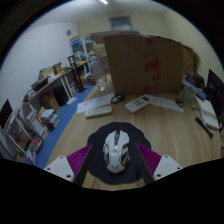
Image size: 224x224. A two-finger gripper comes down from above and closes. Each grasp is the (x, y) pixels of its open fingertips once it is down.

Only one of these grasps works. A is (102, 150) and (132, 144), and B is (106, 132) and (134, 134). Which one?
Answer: A

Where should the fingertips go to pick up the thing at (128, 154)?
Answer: [[101, 151], [133, 149]]

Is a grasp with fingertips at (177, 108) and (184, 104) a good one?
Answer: No

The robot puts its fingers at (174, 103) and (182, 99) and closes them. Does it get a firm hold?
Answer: Yes

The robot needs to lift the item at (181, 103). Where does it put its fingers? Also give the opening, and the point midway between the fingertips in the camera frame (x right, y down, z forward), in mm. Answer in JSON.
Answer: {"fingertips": [[173, 100], [185, 105]], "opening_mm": 69, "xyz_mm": [336, -46, 338]}

